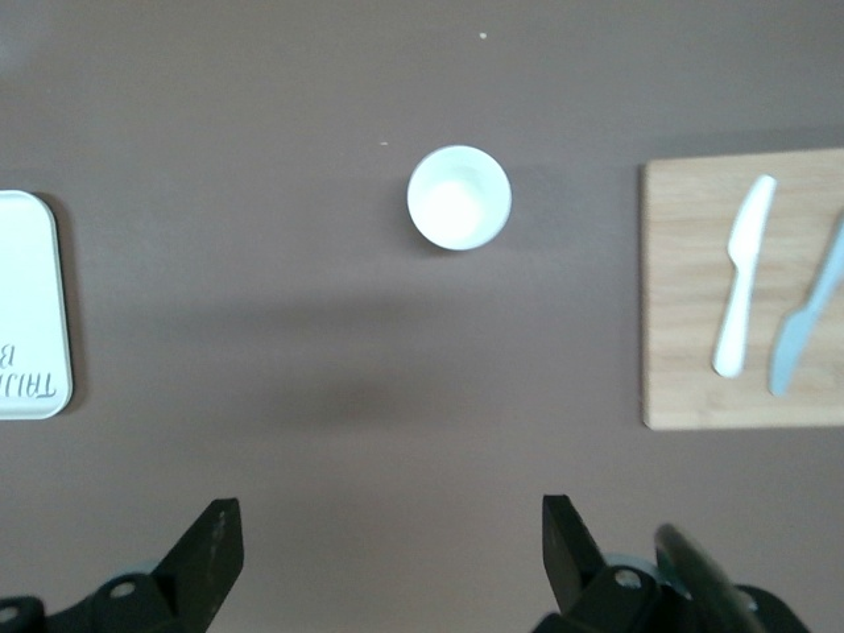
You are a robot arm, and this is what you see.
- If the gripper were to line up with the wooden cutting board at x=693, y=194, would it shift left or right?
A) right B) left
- A
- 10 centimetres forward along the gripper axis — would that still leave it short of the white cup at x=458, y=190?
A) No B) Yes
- B
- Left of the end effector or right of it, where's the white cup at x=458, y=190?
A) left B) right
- B
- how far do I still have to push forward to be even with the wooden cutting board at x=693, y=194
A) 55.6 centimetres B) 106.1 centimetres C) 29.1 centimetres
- C
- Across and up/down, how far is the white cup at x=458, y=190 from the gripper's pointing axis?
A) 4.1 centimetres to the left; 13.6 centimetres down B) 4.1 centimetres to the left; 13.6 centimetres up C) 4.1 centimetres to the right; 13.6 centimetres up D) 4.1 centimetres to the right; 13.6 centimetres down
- C
